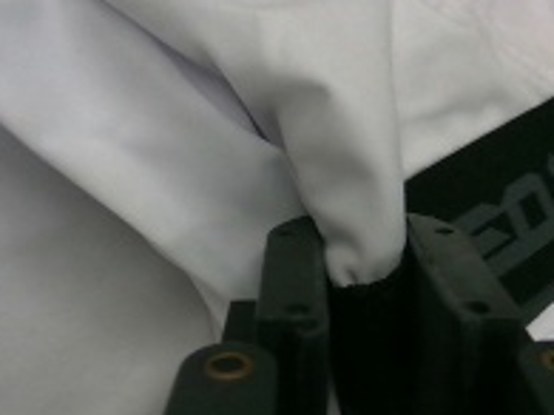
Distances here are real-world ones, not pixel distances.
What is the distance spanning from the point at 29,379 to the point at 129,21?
0.199ft

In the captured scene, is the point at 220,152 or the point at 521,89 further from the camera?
the point at 521,89

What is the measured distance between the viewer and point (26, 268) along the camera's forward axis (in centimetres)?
10.8

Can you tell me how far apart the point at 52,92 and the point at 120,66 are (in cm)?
1.1

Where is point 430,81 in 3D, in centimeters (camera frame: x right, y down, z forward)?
(3.4, -2.8, 13.4)

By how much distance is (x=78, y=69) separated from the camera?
0.096m

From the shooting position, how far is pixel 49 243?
4.34 inches

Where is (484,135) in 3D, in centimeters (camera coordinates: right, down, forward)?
(4.4, -1.5, 12.9)

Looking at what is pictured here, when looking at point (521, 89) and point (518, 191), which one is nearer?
point (518, 191)

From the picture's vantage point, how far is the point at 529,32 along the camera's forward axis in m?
0.161

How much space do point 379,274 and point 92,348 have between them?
5.2 cm

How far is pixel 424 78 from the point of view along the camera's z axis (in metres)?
0.134

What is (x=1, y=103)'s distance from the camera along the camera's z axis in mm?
90

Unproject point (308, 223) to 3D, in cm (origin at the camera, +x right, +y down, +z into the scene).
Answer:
(0.5, 0.3, 10.2)

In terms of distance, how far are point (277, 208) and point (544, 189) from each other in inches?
2.36

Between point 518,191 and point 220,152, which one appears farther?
point 518,191

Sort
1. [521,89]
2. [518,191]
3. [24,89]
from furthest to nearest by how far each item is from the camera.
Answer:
1. [521,89]
2. [518,191]
3. [24,89]

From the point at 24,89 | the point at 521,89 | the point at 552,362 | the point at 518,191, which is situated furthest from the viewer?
the point at 521,89

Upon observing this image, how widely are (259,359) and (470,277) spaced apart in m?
0.033

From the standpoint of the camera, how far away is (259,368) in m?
0.068

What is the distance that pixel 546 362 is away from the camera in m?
0.067

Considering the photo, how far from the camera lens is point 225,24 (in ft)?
0.332
